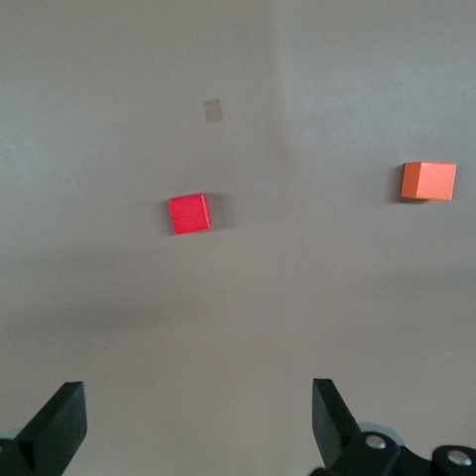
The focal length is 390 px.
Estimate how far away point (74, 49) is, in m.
0.528
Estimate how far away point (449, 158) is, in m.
0.551
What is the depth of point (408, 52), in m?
0.527
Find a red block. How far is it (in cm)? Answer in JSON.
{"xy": [189, 208], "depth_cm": 52.4}
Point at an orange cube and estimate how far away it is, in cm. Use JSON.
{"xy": [427, 180], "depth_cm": 51.0}
